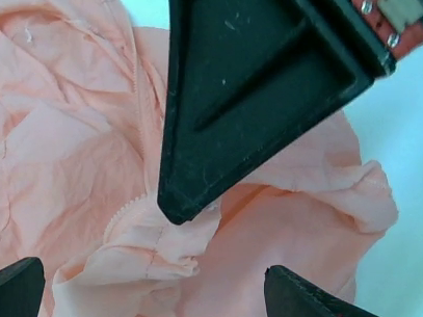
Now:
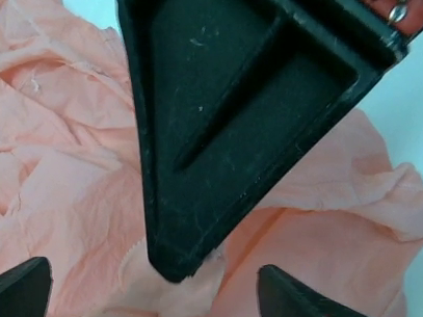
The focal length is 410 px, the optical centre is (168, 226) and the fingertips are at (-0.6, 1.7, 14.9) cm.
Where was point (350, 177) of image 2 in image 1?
[323, 166]
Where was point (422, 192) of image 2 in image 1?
[385, 190]
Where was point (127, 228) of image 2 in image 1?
[109, 189]
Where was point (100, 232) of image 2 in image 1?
[83, 190]
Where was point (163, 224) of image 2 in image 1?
[175, 174]
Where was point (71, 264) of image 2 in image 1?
[51, 217]
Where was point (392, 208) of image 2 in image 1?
[357, 198]
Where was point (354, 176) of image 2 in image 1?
[327, 165]
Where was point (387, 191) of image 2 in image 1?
[354, 182]
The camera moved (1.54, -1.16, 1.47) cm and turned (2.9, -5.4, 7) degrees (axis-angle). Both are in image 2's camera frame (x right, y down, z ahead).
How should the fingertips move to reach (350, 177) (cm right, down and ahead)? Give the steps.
Same point in image 1: (323, 166)
Lens distortion: small
Corrected for the turn = (323, 166) rotated by (-2.9, 5.4, -7) degrees = (360, 164)
Shift in y = 164 - 177 = -13 px
Pixels from centre = 164 - 226 = -62 px
Depth = (focal length * move down - pixels from centre * move ahead) / shift = (410 * (-1.16) - (-62) * 1.47) / (-13) = (-475.6 - (-91.14)) / (-13) = -384.46 / (-13) = 29.6 cm
Right of the camera ~ 13.3 cm
Down from the camera ~ -3.6 cm
Offset = (right, down, depth) - fingertips = (13.3, -3.6, 29.6) - (-0.6, 1.7, 14.9) = (13.9, -5.3, 14.7) cm
Would closing now pinch that exact spot? no
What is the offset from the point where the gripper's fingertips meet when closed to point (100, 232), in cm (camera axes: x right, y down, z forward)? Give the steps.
Same point in image 1: (83, 190)
Lens distortion: small
Corrected for the turn = (83, 190) rotated by (-2.9, 5.4, -7) degrees = (120, 219)
Shift in x = 120 - 100 = 20 px
Pixels from centre = 120 - 168 = -48 px
Depth = (focal length * move right - pixels from centre * move ahead) / shift = (410 * 1.54 - (-48) * 1.47) / 20 = (631.4 - (-70.56)) / 20 = 701.96 / 20 = 35.1 cm
Right of the camera = (x - centre x) * depth / focal length = (100 - 168) * 35.1 / 410 = -5.8 cm
Down from the camera = (y - centre y) * depth / focal length = (232 - 226) * 35.1 / 410 = 0.5 cm
Offset = (right, down, depth) - fingertips = (-5.8, 0.5, 35.1) - (-0.6, 1.7, 14.9) = (-5.2, -1.2, 20.2) cm
Would closing now pinch that exact spot? no
